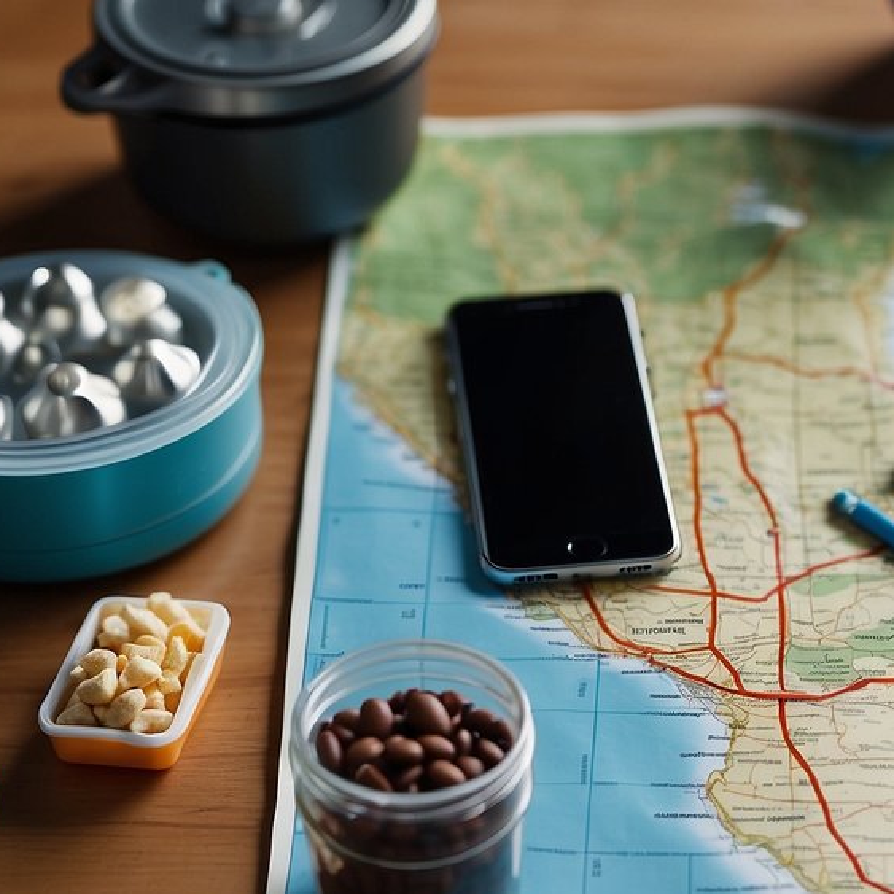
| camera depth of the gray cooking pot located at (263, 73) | 116.1 cm |
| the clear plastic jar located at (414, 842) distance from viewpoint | 90.4 cm |
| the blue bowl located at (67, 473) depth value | 103.6 cm |
